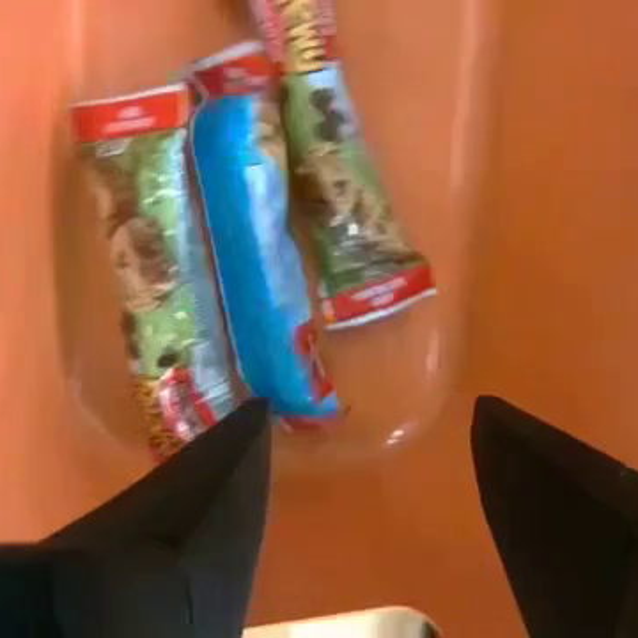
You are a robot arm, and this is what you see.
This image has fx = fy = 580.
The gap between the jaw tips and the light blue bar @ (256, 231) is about 104 mm.
